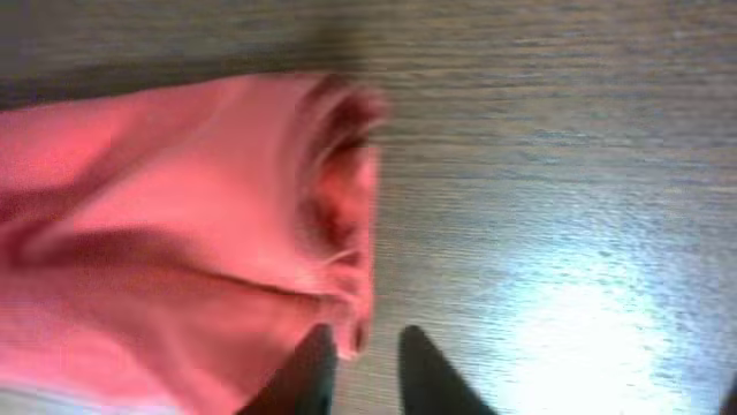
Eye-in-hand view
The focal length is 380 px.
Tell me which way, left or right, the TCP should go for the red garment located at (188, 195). left
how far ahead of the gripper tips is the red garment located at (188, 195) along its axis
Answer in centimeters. 6.9 cm
